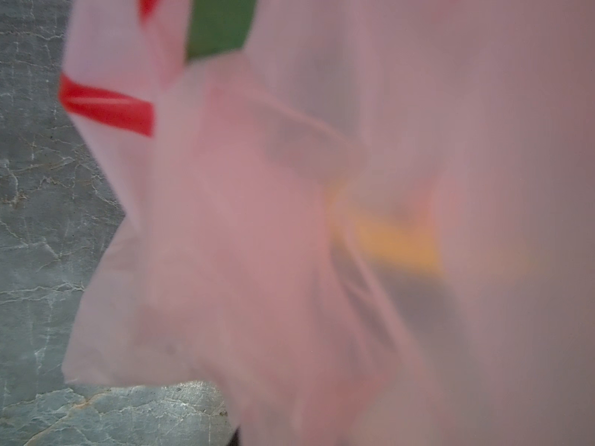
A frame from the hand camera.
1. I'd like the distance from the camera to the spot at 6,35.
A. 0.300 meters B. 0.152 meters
B
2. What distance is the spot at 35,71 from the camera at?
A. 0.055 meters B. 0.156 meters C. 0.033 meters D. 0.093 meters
B
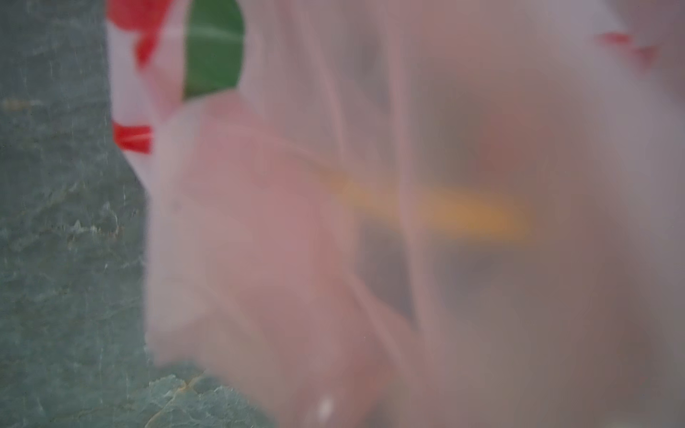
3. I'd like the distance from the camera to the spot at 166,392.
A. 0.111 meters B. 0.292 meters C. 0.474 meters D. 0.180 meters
D
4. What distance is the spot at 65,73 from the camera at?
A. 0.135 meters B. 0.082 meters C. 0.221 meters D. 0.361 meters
C
